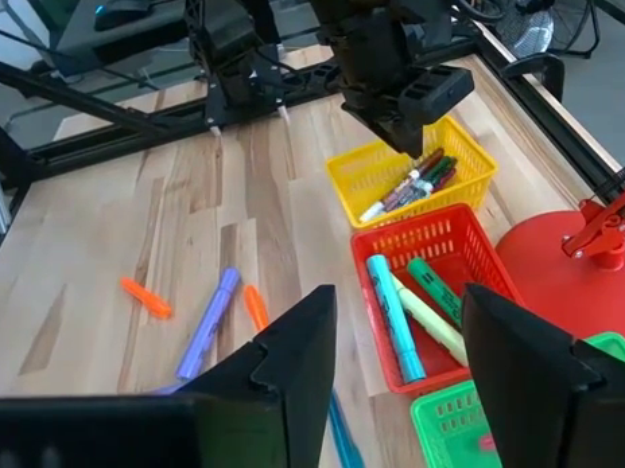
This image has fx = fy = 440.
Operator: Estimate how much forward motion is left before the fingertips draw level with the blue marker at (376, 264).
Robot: About 10.3 inches.
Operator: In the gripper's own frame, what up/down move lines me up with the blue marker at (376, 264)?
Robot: 4.6 inches down.
